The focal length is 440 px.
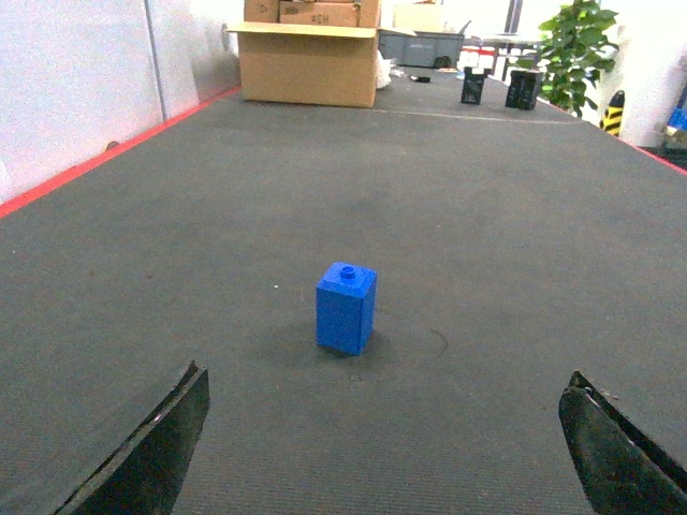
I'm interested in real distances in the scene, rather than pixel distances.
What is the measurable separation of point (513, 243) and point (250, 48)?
116.3 cm

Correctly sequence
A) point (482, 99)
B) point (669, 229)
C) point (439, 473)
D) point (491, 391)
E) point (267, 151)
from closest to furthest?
1. point (439, 473)
2. point (491, 391)
3. point (669, 229)
4. point (267, 151)
5. point (482, 99)

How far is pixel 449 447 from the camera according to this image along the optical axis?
321 millimetres

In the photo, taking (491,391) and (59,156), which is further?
(59,156)

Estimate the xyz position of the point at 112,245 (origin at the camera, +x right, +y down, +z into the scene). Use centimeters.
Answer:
(-31.7, -3.2, 56.7)

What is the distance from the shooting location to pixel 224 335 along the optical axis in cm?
41.9

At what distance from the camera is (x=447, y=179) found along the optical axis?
33.77 inches

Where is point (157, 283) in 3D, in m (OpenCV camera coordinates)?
(-0.223, 0.017, 0.492)

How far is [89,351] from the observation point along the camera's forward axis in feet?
1.293

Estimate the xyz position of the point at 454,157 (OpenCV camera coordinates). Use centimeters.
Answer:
(23.6, -26.0, 99.9)

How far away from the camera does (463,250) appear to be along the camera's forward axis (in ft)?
1.949

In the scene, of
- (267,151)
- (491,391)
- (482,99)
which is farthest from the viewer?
(482,99)

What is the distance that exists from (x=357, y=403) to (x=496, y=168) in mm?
734

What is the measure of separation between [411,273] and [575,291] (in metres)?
0.198

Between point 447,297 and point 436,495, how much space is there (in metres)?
0.240

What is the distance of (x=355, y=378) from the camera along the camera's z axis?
0.377m

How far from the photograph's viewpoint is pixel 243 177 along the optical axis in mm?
810

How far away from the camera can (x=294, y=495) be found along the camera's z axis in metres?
0.286

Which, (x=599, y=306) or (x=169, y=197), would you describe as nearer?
(x=599, y=306)

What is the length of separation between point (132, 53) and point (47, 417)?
966mm

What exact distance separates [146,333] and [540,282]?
44.8 cm

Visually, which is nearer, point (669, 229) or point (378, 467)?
point (378, 467)

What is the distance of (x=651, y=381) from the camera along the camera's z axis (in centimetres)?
39.1
